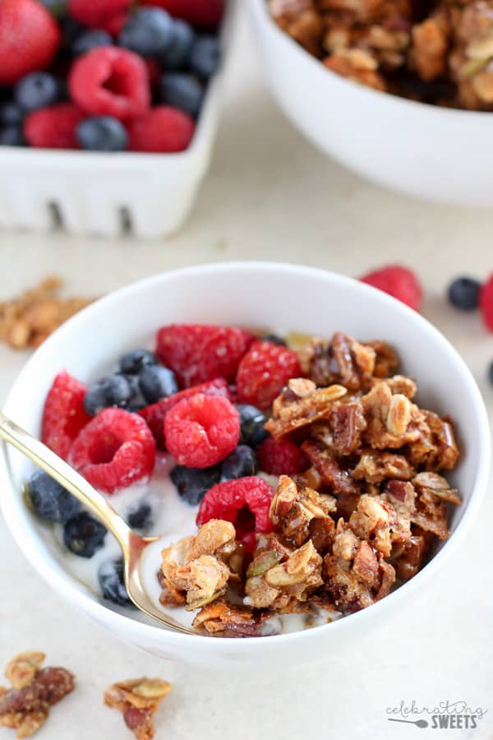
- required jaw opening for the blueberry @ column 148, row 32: 0.7 inches.
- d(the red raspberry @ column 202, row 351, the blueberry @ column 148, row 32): 4.7 inches.
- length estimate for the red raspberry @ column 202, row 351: 0.9 inches.
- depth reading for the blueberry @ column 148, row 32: 16.9 inches.
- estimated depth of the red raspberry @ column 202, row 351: 14.3 inches.
